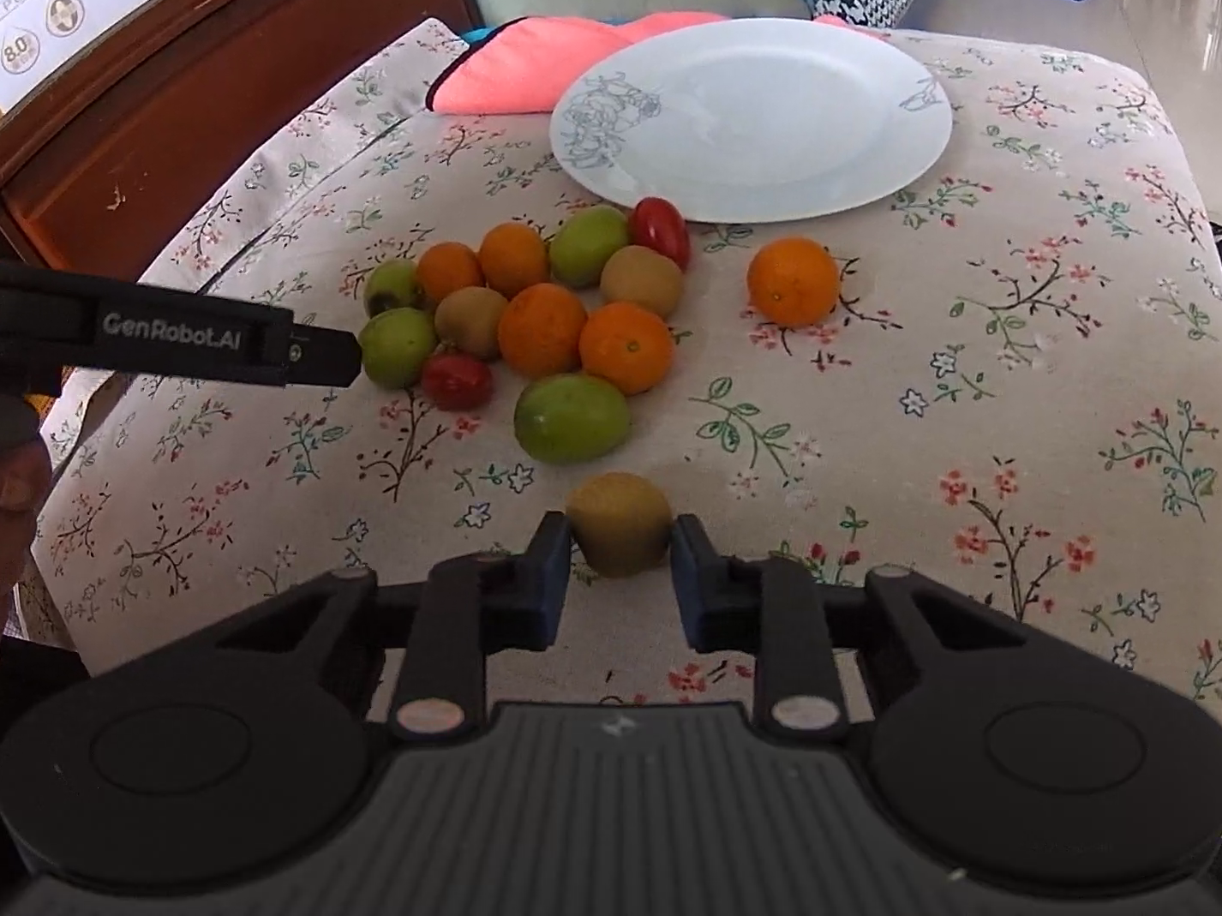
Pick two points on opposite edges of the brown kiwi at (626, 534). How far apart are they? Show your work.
Actual span ≈ 2.4 cm
Edges: (606, 473), (639, 573)
Span in pixels = √((639 − 606)² + (573 − 473)²) = 105 px
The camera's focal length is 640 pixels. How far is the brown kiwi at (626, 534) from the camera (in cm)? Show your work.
Depth = focal length × actual span ÷ span in pixels = 640 × 2.4 ÷ 105 = 14.6 cm
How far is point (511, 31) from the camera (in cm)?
39.1
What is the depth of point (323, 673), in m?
0.062
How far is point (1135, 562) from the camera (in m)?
0.137
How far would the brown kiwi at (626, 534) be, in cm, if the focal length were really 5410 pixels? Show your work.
Depth = focal length × actual span ÷ span in pixels = 5410 × 2.4 ÷ 105 = 123.7 cm
